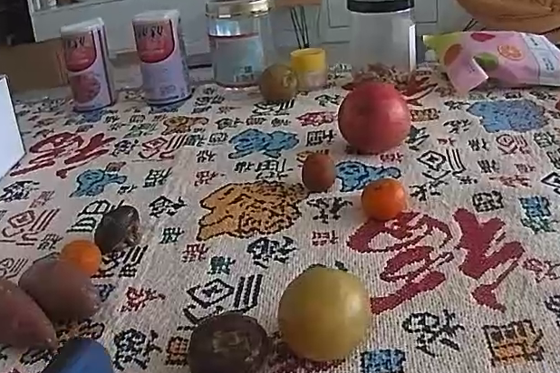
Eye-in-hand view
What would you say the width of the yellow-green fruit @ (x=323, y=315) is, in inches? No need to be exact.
Something like 2 in.
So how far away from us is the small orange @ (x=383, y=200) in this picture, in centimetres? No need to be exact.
42 cm or so.
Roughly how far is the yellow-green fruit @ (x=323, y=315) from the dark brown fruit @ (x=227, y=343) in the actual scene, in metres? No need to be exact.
Somewhere around 0.05 m.
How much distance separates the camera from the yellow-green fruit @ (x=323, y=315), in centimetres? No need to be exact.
That's 28 cm.
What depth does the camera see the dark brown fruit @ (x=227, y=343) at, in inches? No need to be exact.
Estimated at 11 in.
